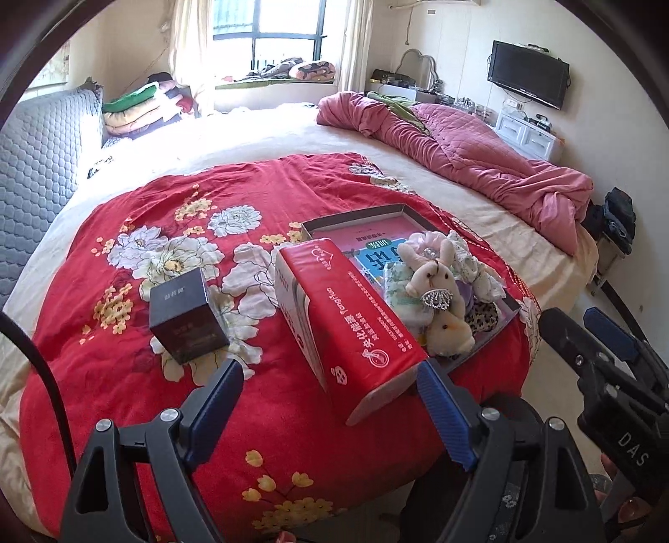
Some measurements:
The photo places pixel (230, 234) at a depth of 41.8 cm.
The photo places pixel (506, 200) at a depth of 60.7 cm.
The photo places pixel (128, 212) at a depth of 45.0 cm.
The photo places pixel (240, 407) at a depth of 23.2 cm.
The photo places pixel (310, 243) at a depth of 27.9 cm.
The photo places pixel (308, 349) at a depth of 24.9 cm.
